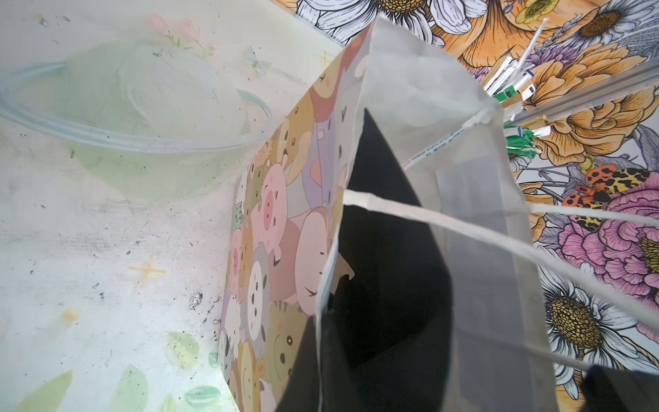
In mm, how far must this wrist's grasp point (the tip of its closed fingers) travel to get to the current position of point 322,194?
53

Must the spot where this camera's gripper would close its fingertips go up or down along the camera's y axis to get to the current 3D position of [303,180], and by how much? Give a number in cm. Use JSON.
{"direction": "up", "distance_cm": 6.0}

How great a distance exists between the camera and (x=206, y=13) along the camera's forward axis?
330mm

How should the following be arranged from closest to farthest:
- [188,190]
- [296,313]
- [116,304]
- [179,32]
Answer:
[296,313]
[116,304]
[188,190]
[179,32]

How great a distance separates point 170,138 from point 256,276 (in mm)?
208

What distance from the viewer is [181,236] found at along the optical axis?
0.858ft

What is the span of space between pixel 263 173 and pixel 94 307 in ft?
0.66

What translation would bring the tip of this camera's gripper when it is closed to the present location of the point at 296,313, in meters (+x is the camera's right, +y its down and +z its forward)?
(-0.012, -0.003, 0.008)

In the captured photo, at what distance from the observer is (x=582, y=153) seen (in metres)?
0.59

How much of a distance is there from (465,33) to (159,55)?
557mm

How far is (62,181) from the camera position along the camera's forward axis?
0.22m

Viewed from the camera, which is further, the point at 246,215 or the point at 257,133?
the point at 257,133

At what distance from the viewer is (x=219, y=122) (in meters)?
0.31

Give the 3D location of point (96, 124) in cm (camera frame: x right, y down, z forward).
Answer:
(-23.6, -7.3, 24.1)

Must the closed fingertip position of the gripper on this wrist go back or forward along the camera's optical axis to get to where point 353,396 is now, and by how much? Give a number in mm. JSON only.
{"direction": "back", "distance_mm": 36}

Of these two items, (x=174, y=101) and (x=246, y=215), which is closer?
(x=246, y=215)

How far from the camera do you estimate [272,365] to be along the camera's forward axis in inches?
4.72

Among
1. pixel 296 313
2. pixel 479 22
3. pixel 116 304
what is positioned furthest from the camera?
pixel 479 22

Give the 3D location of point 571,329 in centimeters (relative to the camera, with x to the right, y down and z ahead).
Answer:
(59.7, 29.2, 55.3)

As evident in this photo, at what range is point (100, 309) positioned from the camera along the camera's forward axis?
21.7 centimetres

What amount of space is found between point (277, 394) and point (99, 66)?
34.6 cm

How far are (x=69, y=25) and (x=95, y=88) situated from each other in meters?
0.07

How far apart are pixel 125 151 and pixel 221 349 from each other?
0.22 m

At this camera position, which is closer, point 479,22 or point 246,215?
point 246,215

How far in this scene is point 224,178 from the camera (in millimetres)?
297

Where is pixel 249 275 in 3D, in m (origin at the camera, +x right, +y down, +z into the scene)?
(-0.059, 0.056, 0.184)

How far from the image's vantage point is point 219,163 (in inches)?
11.70
